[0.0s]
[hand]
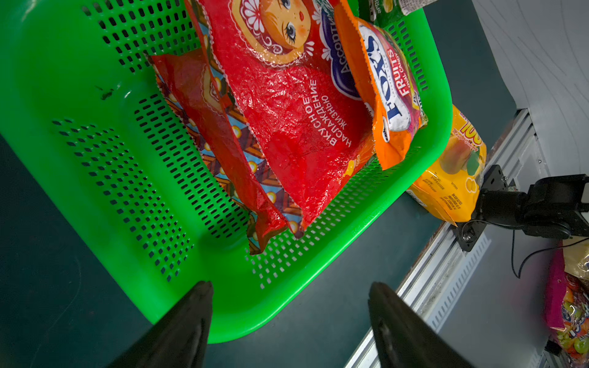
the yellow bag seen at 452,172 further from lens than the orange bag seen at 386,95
Yes.
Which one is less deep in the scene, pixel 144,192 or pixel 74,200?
Pixel 74,200.
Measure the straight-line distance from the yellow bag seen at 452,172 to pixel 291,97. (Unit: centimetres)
27.5 centimeters.
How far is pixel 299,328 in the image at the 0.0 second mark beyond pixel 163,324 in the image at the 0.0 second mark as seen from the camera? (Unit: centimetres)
21.0 centimeters.
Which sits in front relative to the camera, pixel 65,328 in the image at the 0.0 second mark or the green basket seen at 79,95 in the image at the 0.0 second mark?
The green basket seen at 79,95 in the image at the 0.0 second mark.
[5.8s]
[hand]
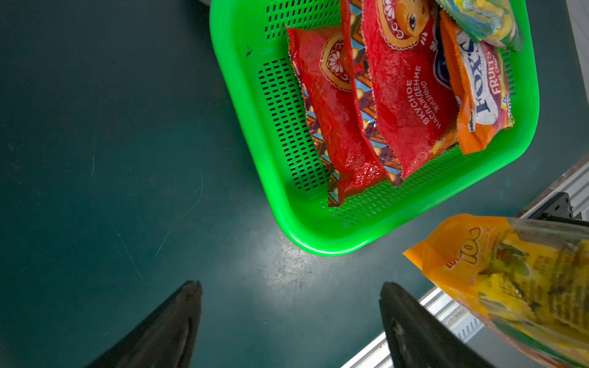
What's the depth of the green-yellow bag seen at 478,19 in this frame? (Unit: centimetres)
17.2 centimeters.
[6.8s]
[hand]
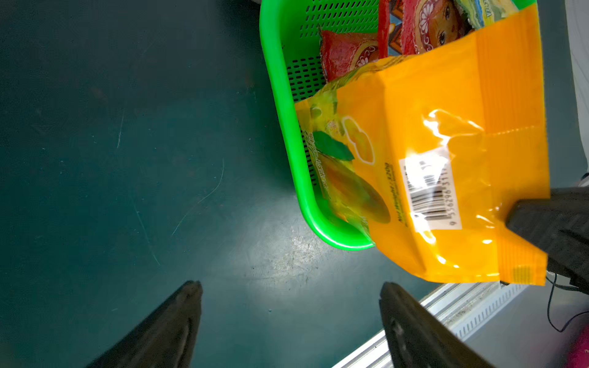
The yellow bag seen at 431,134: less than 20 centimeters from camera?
Yes.
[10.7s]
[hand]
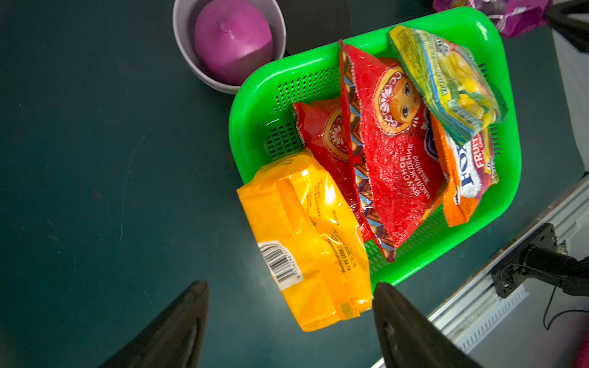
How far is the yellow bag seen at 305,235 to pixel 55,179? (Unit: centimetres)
29.0 centimeters.
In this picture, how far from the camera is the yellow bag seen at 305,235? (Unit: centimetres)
15.6 centimeters.
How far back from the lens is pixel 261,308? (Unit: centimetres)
30.7 centimeters.
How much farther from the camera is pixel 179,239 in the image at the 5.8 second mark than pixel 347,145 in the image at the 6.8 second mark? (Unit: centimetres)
10.9 centimeters.
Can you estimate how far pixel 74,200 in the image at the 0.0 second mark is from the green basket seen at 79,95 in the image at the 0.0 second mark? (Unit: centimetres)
8.9 centimeters.
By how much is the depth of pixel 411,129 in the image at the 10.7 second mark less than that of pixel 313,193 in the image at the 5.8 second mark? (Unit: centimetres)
5.0 centimeters.
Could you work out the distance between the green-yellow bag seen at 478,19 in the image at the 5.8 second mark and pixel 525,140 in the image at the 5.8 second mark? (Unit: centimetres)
19.0 centimeters.
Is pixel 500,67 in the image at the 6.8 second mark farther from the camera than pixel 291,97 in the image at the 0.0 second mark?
No.
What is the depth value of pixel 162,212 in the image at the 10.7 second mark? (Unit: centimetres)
26.3 centimeters.
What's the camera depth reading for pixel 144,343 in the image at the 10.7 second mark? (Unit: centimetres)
6.4 centimeters.
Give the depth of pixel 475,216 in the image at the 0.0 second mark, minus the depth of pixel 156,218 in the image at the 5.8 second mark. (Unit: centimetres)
17.6 centimeters.
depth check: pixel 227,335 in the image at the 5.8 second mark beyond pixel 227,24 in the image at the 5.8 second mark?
Yes.
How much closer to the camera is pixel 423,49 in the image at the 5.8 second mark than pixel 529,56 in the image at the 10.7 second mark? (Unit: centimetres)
21.2 centimeters.
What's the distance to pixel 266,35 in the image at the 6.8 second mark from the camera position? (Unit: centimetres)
17.3 centimeters.
